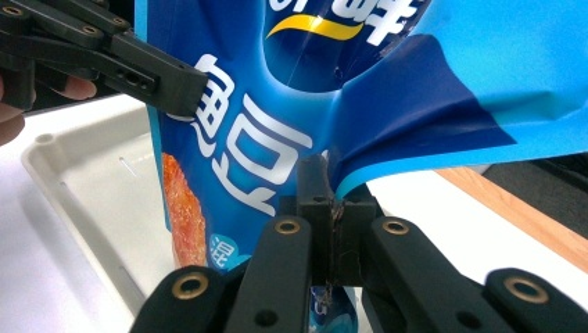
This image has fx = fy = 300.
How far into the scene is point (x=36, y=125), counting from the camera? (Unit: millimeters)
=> Point (x=36, y=125) sits about 333 mm away.
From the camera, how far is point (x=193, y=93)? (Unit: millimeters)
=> That's 123 mm.
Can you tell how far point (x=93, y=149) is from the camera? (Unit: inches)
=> Roughly 12.1 in.
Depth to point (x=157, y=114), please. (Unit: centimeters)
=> Its depth is about 14.5 cm.
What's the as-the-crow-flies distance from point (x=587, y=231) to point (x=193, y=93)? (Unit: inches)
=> Best guess: 66.7 in.
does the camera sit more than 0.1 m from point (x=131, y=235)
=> yes
